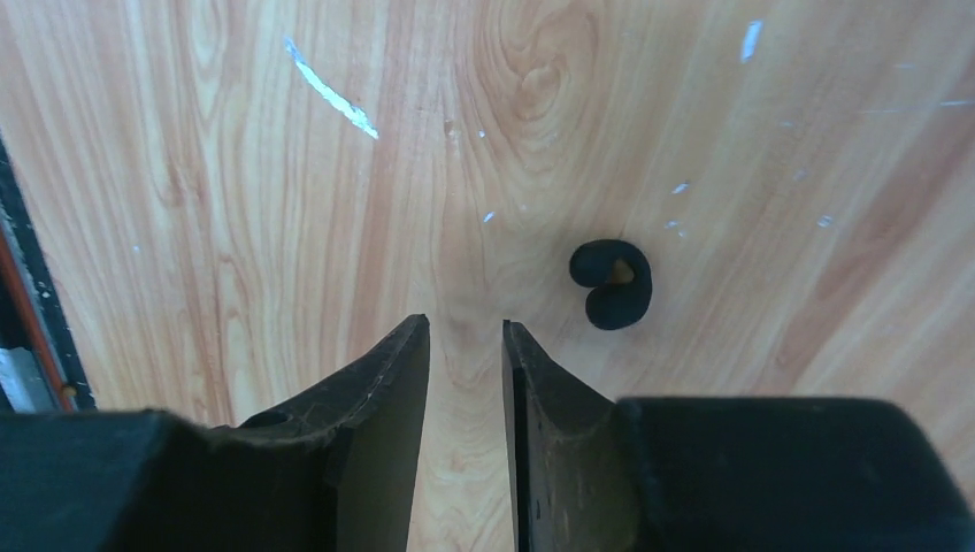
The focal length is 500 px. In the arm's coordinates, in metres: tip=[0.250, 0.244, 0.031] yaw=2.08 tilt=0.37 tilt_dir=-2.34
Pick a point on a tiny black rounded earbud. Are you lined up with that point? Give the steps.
Tiny black rounded earbud: pixel (607, 263)
Going straight down, the gripper lands at: (471, 299)
Gap right in the picture ≈ 0.042 m
Gap up in the picture ≈ 0.021 m
Picture right, in the arm's axes = (cos(yaw), sin(yaw)) = (cos(2.08), sin(2.08)) = (-0.487, 0.873)
Picture up, in the arm's axes = (-sin(yaw), cos(yaw)) = (-0.873, -0.487)
Move = gap right × picture right + gap up × picture up = 0.042 × (-0.487, 0.873) + 0.021 × (-0.873, -0.487) = (-0.039, 0.026) m
New position = tip + move = (0.250, 0.244) + (-0.039, 0.026) = (0.211, 0.270) m
Length of the move = √((-0.039)² + 0.026²) = 0.047 m
Lined up (within 0.02 m)? 0.047 ≥ 0.02, so no
